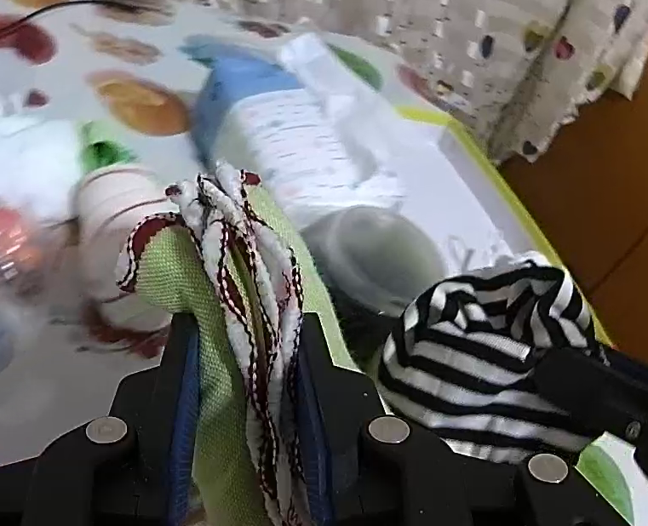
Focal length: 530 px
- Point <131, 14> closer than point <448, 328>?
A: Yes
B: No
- B: No
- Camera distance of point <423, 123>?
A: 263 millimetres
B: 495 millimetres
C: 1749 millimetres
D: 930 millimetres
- B: 495 millimetres
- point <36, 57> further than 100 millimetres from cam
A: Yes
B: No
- A: Yes
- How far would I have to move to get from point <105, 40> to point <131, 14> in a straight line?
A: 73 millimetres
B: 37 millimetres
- A: 73 millimetres
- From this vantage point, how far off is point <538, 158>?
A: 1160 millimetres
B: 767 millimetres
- A: 1160 millimetres
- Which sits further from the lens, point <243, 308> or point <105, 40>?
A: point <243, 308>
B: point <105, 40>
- B: point <105, 40>
